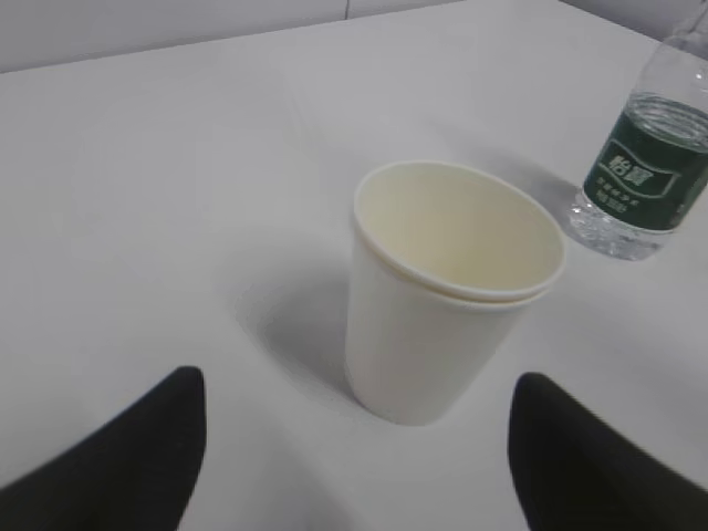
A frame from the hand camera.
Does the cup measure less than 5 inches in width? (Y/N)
Y
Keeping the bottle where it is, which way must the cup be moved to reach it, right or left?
right
